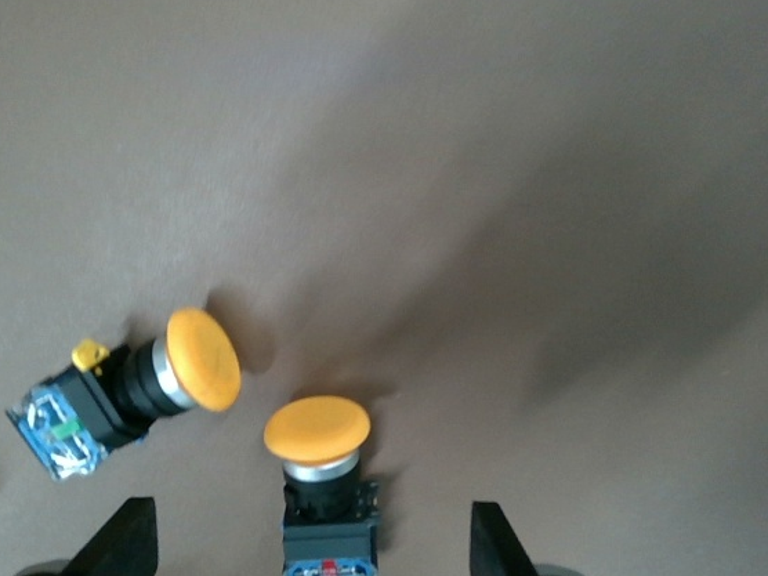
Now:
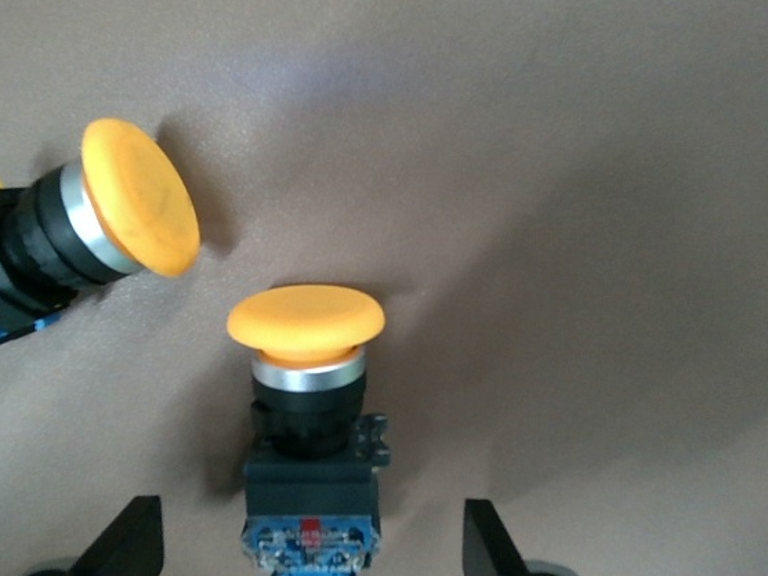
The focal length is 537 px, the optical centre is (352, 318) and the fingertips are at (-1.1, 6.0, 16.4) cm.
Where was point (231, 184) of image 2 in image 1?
[260, 330]
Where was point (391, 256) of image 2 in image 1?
[377, 368]
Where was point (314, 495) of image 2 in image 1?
[329, 546]
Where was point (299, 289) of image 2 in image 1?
[312, 402]
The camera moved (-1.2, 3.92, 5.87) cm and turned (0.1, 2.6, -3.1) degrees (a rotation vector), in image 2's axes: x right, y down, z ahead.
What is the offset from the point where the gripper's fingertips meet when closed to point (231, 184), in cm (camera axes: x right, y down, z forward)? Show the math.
Same point in image 1: (260, 330)
Lens distortion: small
Without the rotation = (260, 330) rotated by (-0.1, -2.6, 3.1) degrees = (234, 325)
Shift in y = 325 - 184 = 141 px
Pixels from centre = 325 - 318 = 7 px
Depth = (focal length * move down - pixels from centre * move ahead) / shift = (537 * 3.92 - 7 * 5.87) / 141 = (2105.04 - 41.09) / 141 = 2063.95 / 141 = 14.6 cm
Right of the camera = (x - centre x) * depth / focal length = (231 - 352) * 14.6 / 537 = -3.3 cm
Down from the camera = (y - centre y) * depth / focal length = (184 - 318) * 14.6 / 537 = -3.6 cm
Offset = (right, down, depth) - fingertips = (-3.3, -3.6, 14.6) - (-1.1, 6.0, 16.4) = (-2.2, -9.6, -1.8) cm
Would the fingertips close on that exact spot? no
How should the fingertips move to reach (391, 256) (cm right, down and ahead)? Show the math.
Same point in image 1: (377, 368)
Lens distortion: small
Without the rotation = (377, 368) rotated by (-0.1, -2.6, 3.1) degrees = (350, 370)
Shift in y = 370 - 256 = 114 px
Pixels from centre = 370 - 318 = 52 px
Depth = (focal length * move down - pixels from centre * move ahead) / shift = (537 * 3.92 - 52 * 5.87) / 114 = (2105.04 - 305.24) / 114 = 1799.8 / 114 = 15.8 cm
Right of the camera = (x - centre x) * depth / focal length = (391 - 352) * 15.8 / 537 = 1.1 cm
Down from the camera = (y - centre y) * depth / focal length = (256 - 318) * 15.8 / 537 = -1.8 cm
Offset = (right, down, depth) - fingertips = (1.1, -1.8, 15.8) - (-1.1, 6.0, 16.4) = (2.2, -7.8, -0.6) cm
Would the fingertips close on that exact spot? no
